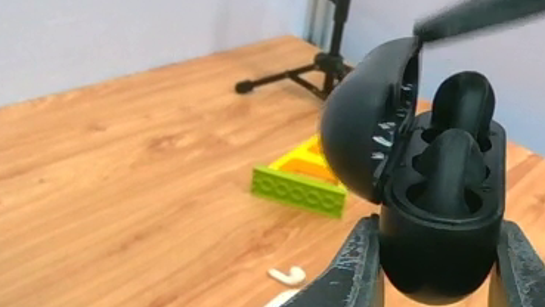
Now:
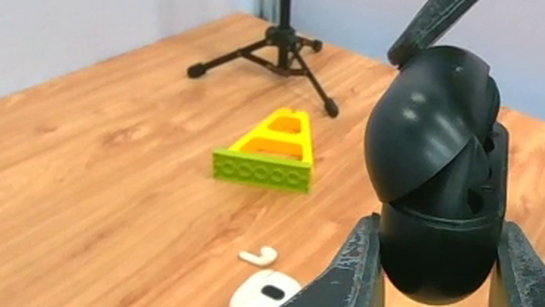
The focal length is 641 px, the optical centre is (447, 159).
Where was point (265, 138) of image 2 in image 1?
[304, 159]
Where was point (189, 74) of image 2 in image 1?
[237, 89]
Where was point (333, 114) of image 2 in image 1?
hidden
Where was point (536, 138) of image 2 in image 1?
out of view
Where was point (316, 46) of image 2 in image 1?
hidden
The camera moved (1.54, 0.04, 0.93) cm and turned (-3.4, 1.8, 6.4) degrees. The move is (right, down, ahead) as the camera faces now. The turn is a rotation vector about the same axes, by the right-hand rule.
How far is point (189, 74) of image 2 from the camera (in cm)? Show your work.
Same point in image 1: (237, 89)
Lens distortion: small
With the camera's turn undone = (237, 89) rotated by (3.4, -1.8, -6.4) degrees = (204, 75)
Parallax in x = 204 - 189 = 15 px
Pixels from centre = 204 - 447 = -243 px
Depth = (focal length · move right - pixels from centre · move ahead) / parallax = (641 · 1.54 - (-243) · 0.93) / 15 = (987.14 - (-225.99)) / 15 = 1213.13 / 15 = 80.9 cm
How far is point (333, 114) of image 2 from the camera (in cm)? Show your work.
Same point in image 1: hidden, so can't triangulate
Depth ≈ 77.2 cm
